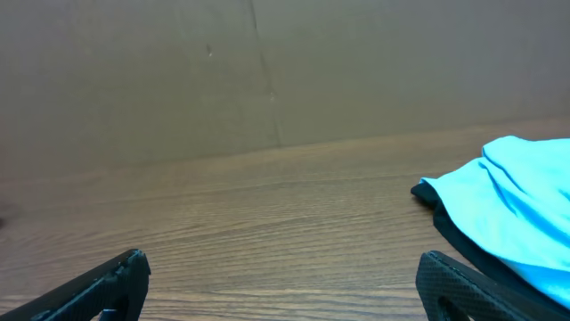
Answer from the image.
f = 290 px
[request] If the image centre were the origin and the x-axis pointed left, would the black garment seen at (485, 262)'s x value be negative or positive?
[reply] negative
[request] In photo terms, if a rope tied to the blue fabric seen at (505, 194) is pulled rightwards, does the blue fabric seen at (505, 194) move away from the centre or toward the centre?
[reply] away from the centre
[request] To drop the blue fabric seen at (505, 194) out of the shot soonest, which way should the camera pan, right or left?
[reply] left
